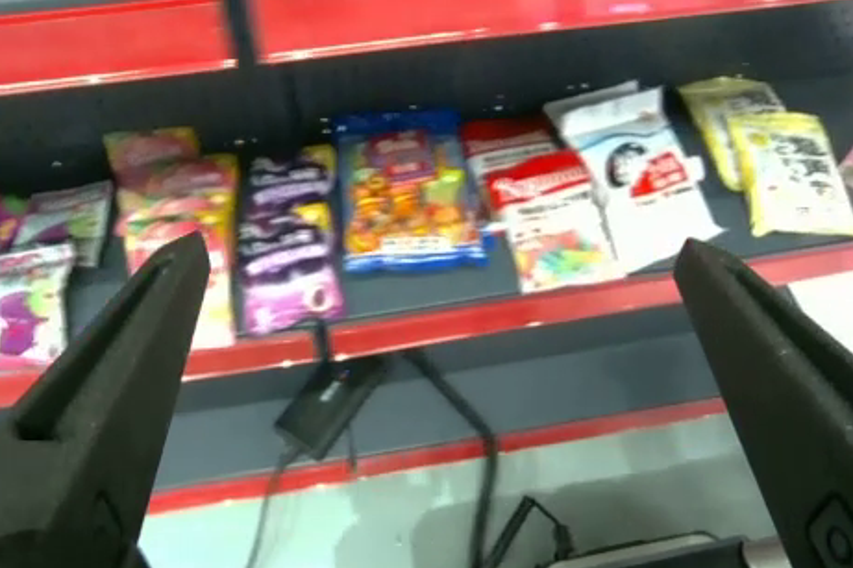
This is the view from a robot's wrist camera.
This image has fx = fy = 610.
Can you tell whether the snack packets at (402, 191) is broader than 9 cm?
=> Yep
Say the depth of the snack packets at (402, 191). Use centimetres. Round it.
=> I'd say 74 cm.
